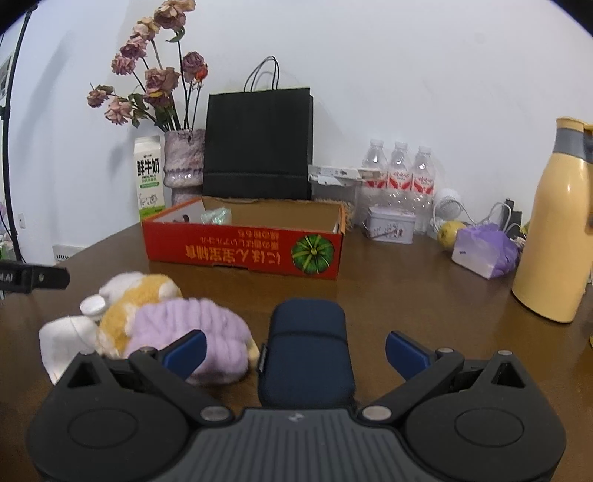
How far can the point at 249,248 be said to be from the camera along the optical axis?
0.40m

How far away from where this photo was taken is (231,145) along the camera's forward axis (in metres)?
0.58

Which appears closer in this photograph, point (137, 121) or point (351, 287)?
point (351, 287)

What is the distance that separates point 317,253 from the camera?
383 millimetres

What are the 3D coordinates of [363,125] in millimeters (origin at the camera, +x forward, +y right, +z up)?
(616, 169, 358)

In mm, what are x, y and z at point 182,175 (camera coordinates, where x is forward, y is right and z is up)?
(613, -281, 227)

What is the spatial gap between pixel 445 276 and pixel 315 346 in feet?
1.07

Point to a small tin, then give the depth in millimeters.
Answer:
(389, 224), 568 millimeters

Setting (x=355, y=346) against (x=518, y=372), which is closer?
(x=518, y=372)

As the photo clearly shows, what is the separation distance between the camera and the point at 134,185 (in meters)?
0.78

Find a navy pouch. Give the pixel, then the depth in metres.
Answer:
[306,350], 0.210 metres

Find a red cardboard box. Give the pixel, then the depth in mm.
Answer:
(243, 254), 400 mm

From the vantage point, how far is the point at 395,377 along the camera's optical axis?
0.22 meters

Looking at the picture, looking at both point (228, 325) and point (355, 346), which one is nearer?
point (228, 325)

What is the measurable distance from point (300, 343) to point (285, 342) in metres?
0.01

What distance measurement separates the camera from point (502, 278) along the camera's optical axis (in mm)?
422

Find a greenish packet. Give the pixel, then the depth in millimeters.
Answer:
[216,215], 532 millimeters

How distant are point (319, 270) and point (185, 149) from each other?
463mm

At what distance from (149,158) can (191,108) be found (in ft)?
0.69

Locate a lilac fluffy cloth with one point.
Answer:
(208,330)

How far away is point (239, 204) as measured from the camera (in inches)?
23.78

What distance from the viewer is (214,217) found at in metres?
0.53

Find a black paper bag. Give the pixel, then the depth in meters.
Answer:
(258,143), 0.571 meters
